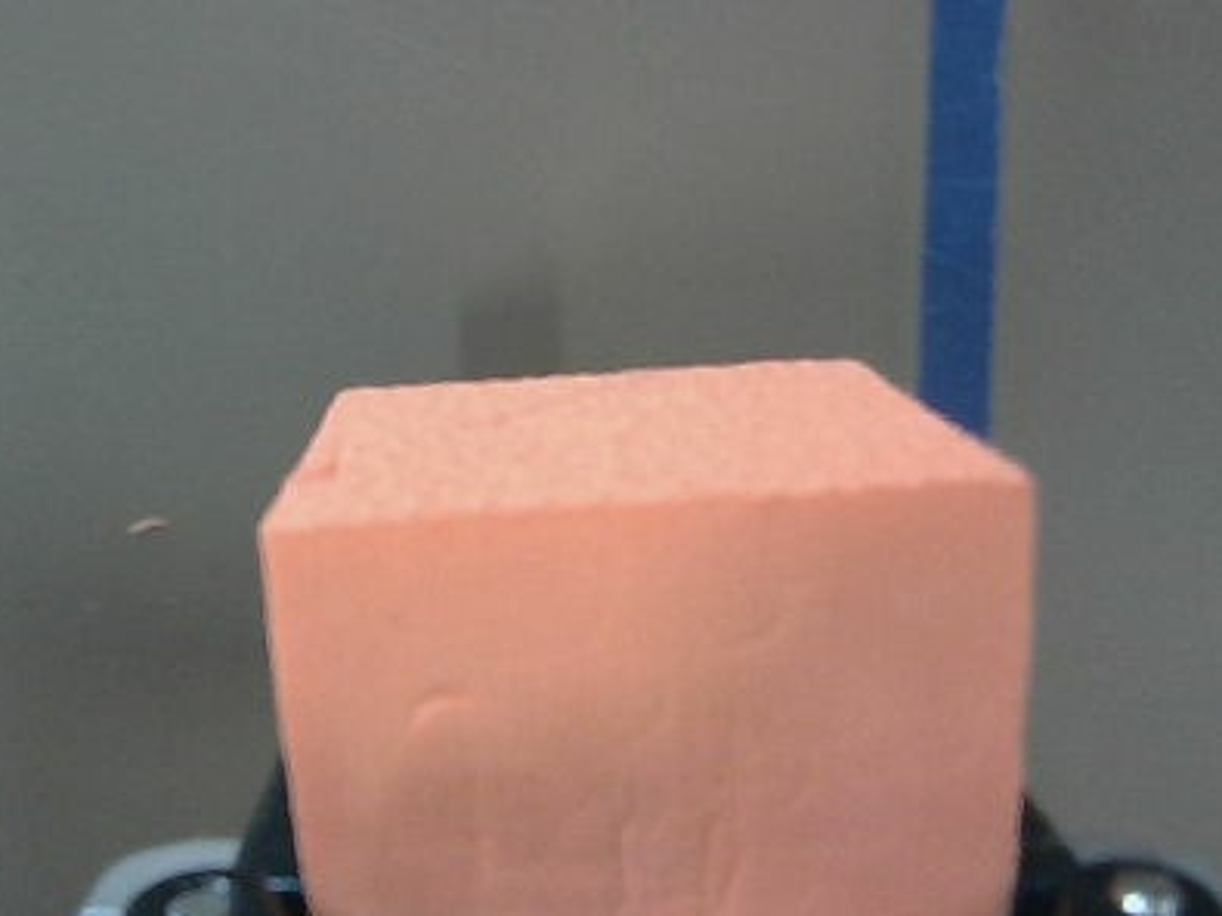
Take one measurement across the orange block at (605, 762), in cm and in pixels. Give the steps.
Physical size: about 5.8 cm
Edges: (289, 762), (1019, 762)
Apparent size = 1019 - 289 = 730 px
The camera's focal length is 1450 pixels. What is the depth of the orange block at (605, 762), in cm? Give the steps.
Distance from the camera = focal length * physical size / apparent size = 1450 * 5.8 / 730 = 11.5 cm
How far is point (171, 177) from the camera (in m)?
0.19
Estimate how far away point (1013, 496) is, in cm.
11.3
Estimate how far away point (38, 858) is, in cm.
20.6
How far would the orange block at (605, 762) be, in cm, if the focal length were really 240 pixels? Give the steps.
Distance from the camera = focal length * physical size / apparent size = 240 * 5.8 / 730 = 1.9 cm
